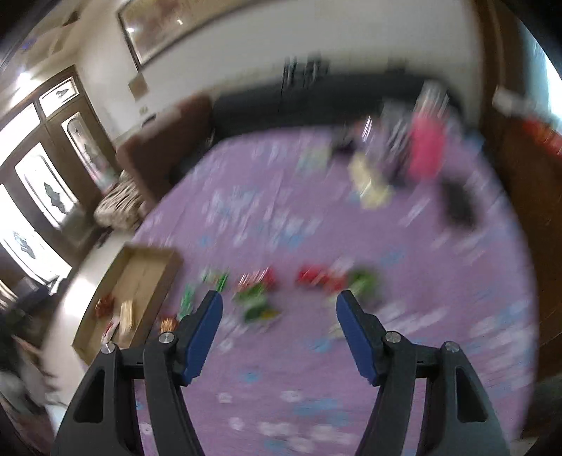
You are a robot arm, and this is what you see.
### Could you estimate how far the spot at (369,185) is from the camera, in centimeters? Tell me briefly.
Depth: 38.1 centimeters.

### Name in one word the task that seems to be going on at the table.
Sorting

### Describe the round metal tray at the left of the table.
The tray at the left is rectangular with a brown rim, not round.

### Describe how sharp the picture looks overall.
Blurry, especially toward the right

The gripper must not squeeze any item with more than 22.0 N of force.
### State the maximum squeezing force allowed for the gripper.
The gripper may squeeze with at most 22.0 N.

